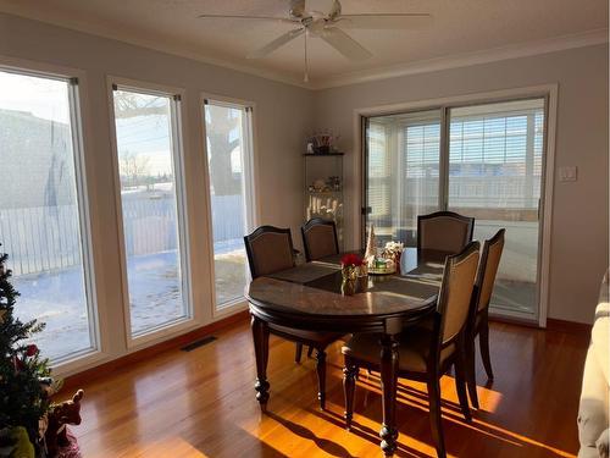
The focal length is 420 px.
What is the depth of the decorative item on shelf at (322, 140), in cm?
447.3
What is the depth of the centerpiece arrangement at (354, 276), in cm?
233.6
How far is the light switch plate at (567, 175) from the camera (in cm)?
339.3
